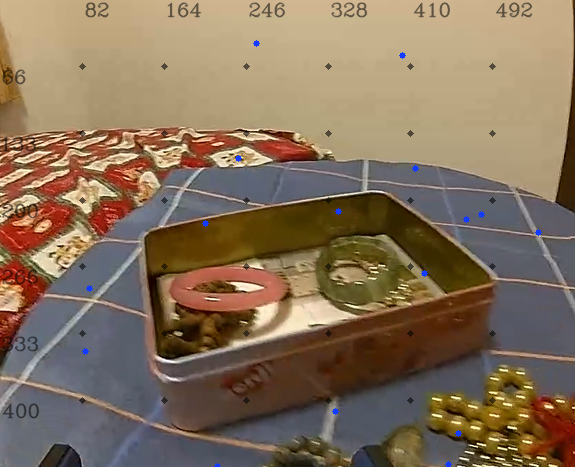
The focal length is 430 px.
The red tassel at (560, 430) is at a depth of 157 mm.
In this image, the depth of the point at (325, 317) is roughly 279 mm.
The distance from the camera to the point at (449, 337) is 229 mm.
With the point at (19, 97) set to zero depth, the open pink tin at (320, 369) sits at -1800 mm.
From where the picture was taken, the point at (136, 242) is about 373 mm away.
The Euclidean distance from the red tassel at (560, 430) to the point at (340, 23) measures 1523 mm.
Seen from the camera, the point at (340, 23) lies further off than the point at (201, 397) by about 1228 mm.
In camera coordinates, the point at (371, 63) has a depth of 1429 mm.
